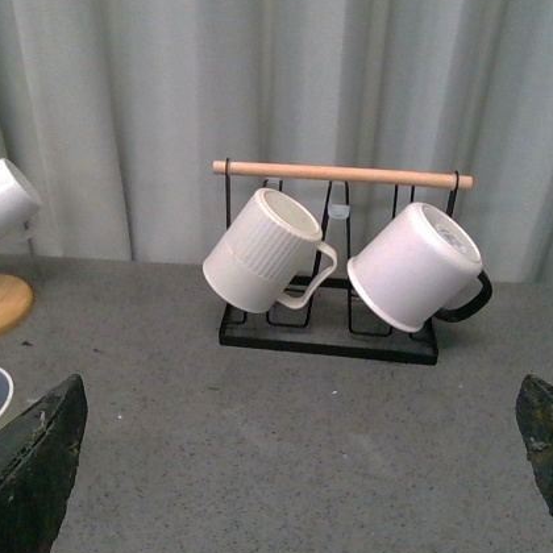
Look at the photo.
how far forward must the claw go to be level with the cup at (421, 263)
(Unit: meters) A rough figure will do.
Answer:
0.31 meters
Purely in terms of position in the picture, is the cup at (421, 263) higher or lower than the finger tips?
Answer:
higher
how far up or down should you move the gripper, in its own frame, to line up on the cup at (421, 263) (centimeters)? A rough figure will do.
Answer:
down 15 centimeters
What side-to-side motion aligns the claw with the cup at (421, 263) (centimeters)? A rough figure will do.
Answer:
right 14 centimeters
